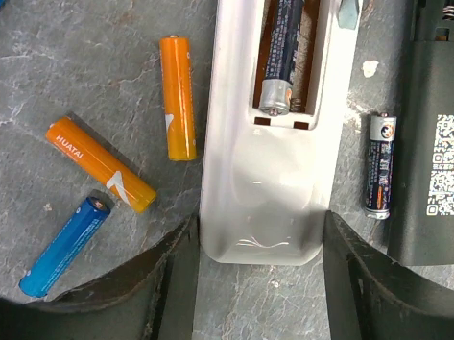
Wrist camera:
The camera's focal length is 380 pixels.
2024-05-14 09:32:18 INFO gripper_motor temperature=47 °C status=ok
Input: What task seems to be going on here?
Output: Batteries seem to be being put into or taken out of a white device.
Input: From the wrist camera view, how far is the white remote control seen at [262, 205] from the fingertips?
Output: 1.3 cm
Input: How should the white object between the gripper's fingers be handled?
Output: Grip it gently by its sides
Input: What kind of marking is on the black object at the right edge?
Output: A black-and-white QR-style code
Input: how far ahead of the gripper tips is the black remote seen at [453, 136] along its axis
Output: 2.4 cm
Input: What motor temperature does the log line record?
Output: The log line records a motor temperature of 47 °C.
